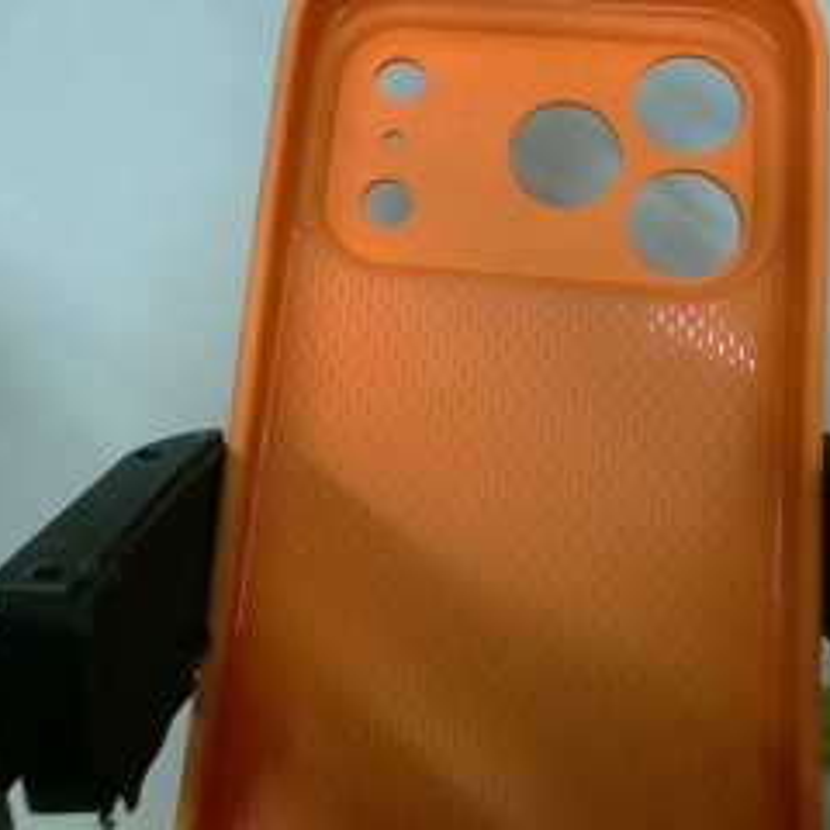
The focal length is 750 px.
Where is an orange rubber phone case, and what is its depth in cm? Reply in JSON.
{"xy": [513, 617], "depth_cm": 8.7}
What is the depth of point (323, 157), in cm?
9.6
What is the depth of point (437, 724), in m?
0.085
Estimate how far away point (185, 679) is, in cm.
7.9
